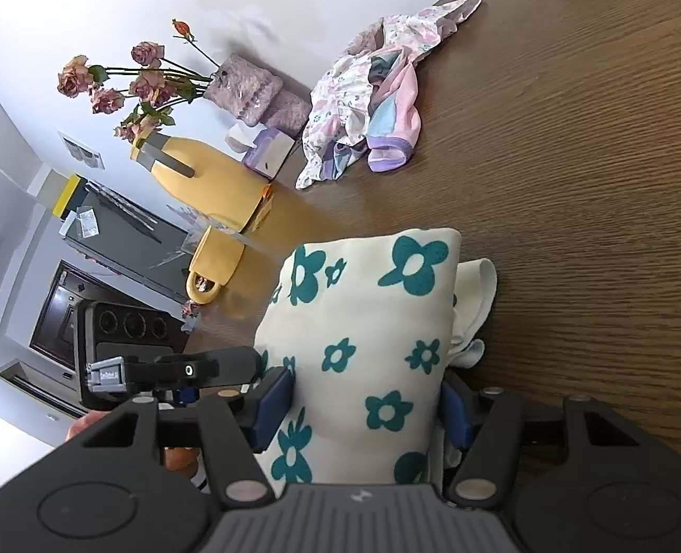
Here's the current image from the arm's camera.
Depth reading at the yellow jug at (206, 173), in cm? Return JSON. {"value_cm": 76.4}
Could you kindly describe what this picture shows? A black gripper holds a cream cloth with teal flowers over a brown wooden table, with a yellow jug, a yellow mug, pinkish roses and a crumpled pastel cloth in the background.
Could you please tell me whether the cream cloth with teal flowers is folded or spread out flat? The cream cloth with teal flowers is folded.
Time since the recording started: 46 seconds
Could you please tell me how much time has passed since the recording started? 46 seconds have passed since the recording started.
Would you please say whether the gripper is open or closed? The gripper is closed around a piece of cloth.
